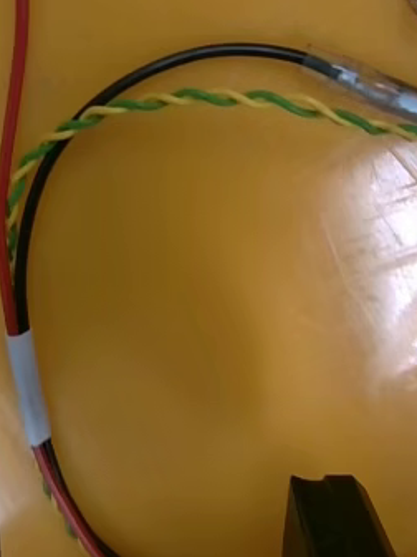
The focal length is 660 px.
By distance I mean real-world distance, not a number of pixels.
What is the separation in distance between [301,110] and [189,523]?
86mm

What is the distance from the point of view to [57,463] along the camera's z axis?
0.419 ft

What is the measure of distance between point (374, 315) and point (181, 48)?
5.7 cm

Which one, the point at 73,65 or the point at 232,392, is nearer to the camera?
the point at 73,65

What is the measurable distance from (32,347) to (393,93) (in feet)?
0.238

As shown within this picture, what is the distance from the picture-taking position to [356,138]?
0.103 meters

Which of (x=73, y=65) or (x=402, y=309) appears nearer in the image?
(x=73, y=65)

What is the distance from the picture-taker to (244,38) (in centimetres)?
9.5

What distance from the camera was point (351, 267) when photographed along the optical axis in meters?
0.114

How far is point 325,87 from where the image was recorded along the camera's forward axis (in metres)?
0.099

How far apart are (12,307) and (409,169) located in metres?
0.069

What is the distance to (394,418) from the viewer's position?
12.9 cm

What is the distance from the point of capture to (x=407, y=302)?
4.63 inches

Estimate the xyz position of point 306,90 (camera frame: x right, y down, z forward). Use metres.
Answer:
(0.015, -0.029, 0.099)

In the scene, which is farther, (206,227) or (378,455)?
(378,455)

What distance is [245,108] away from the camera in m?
0.099

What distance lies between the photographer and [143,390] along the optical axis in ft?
0.400

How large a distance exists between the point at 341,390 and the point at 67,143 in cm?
6.7

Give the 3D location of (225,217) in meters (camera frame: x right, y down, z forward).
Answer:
(0.003, -0.010, 0.108)

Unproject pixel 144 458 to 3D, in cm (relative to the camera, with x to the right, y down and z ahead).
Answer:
(-1.2, 3.3, 12.9)

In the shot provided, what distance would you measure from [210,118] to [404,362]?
5.7 centimetres
